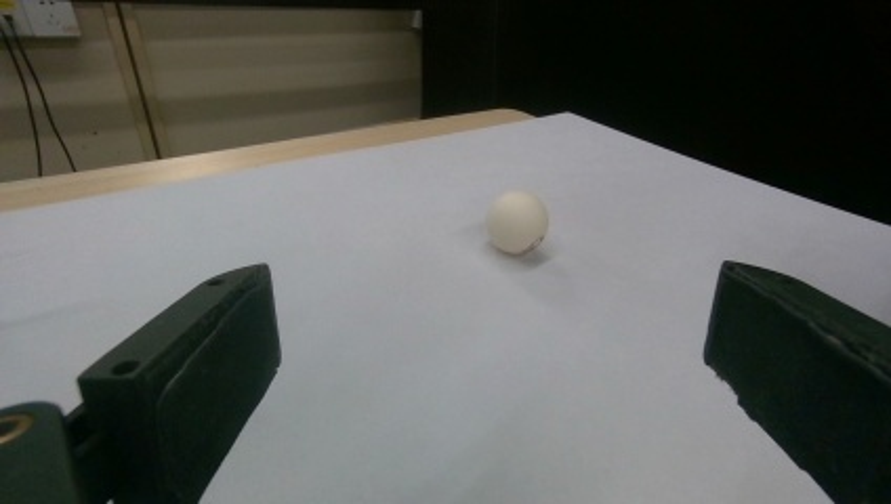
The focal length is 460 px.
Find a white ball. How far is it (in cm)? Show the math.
Location: (517, 213)
Opposite edges: (486, 222), (547, 222)
Size in pixels = 547 − 486 = 61 px
True size ≈ 3.7 cm
Depth = focal length × true size / size in pixels = 460 × 3.7 / 61 = 27.9 cm
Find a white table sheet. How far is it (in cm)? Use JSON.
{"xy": [496, 379], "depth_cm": 20.8}
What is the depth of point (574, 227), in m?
0.332
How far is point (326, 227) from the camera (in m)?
0.302
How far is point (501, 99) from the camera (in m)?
1.326
